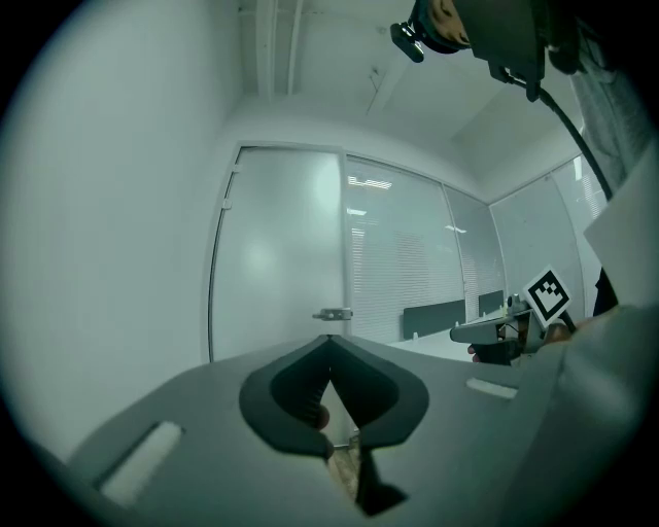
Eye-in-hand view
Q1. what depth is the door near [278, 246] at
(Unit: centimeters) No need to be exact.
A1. 95 cm.

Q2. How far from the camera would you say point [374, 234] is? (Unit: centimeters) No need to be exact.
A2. 112 cm.

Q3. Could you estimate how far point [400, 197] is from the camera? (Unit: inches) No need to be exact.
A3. 50 in.

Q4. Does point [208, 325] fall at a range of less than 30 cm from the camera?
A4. No.

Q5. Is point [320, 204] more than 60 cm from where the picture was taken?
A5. Yes.

